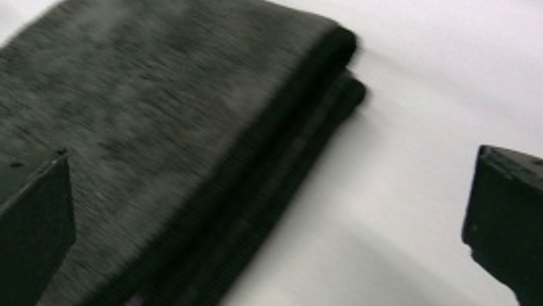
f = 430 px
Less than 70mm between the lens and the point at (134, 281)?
No
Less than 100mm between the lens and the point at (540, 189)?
Yes
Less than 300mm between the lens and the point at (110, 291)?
Yes
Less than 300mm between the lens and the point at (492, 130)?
Yes
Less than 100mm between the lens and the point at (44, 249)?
Yes
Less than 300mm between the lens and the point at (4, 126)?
Yes
